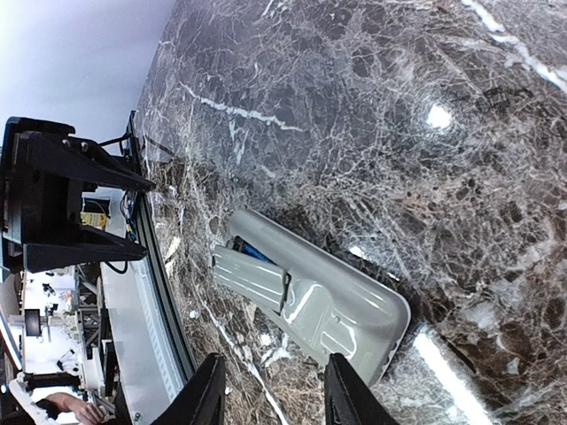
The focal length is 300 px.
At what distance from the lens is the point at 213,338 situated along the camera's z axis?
0.815 feet

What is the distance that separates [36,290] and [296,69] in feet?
12.978

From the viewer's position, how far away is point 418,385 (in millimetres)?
107

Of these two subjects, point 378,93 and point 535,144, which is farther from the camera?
point 378,93

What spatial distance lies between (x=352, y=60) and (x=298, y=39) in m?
0.057

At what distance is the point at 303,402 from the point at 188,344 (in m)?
0.174

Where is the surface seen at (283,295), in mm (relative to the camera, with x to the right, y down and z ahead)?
(4, 40, 143)

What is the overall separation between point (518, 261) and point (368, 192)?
74 mm

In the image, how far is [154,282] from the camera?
389mm

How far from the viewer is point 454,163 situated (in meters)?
0.105

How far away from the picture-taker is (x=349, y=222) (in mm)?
146

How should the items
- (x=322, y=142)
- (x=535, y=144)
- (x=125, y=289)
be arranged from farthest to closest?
(x=125, y=289), (x=322, y=142), (x=535, y=144)

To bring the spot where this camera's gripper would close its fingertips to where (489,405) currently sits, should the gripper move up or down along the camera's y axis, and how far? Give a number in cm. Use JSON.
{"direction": "down", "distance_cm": 2.2}

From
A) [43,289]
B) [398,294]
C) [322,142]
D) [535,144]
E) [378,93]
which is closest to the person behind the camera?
[535,144]

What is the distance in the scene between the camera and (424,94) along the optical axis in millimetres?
116

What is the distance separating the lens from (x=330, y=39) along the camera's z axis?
161 millimetres

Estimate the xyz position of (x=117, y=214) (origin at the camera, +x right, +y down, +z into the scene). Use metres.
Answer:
(-0.380, 0.004, 0.665)

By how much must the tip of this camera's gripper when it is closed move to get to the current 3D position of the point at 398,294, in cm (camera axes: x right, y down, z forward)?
(5.0, -1.9, 2.0)

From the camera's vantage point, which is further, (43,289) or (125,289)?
(43,289)

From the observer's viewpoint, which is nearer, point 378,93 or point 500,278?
point 500,278

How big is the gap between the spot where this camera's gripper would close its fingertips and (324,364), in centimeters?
4.3

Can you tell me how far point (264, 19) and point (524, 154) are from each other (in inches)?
8.76

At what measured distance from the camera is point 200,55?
0.325 meters

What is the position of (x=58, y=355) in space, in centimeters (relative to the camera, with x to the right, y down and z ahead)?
(-234.3, 153.6, 244.9)

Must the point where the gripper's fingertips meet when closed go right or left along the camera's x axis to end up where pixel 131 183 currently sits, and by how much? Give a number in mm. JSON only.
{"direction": "left", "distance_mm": 83}

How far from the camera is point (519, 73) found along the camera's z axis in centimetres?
8.1

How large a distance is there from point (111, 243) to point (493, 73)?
0.737ft
